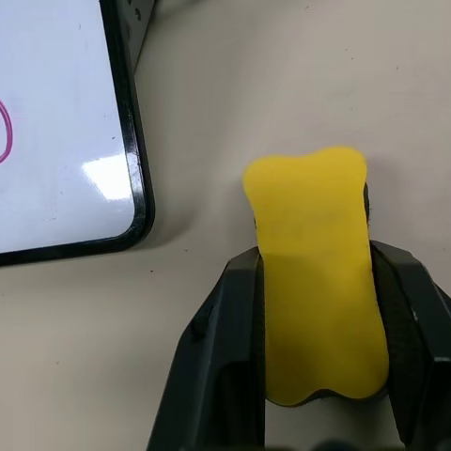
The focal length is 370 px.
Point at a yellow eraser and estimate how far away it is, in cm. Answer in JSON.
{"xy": [324, 329], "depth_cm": 8.4}
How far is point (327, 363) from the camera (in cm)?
8.2
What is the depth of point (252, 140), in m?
0.12
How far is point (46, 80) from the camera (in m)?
0.10
